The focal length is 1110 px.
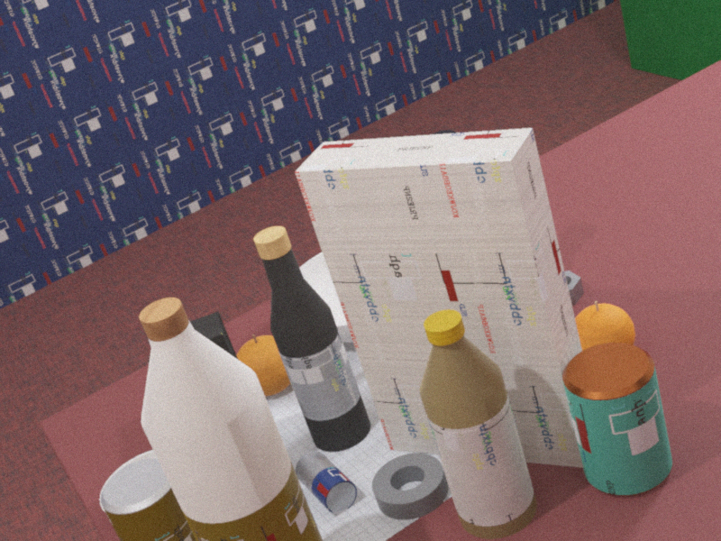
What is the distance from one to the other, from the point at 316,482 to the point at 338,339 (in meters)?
0.14

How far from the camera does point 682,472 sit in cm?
92.5

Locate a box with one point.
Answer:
(454,253)

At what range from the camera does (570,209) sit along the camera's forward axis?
1360 millimetres

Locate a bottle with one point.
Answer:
(475,432)

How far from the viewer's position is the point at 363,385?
1.16m

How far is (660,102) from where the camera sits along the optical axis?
5.089 ft

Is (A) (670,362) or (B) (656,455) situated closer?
(B) (656,455)

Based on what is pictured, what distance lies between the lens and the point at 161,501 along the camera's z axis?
89.8 cm

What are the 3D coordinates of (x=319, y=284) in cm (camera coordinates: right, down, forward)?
(-4.9, 1.7, 131.7)

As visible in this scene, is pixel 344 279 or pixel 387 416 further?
pixel 387 416

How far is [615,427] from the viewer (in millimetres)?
878

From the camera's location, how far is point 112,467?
116.3 centimetres

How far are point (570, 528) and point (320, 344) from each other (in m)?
0.28

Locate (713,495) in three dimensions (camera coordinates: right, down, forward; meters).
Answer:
(0.285, 0.182, 0.893)

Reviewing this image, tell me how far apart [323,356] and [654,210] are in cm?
49.4

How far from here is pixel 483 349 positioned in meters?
0.93

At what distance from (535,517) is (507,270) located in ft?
0.70

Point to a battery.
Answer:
(326, 481)

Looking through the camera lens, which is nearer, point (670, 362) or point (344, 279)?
point (344, 279)
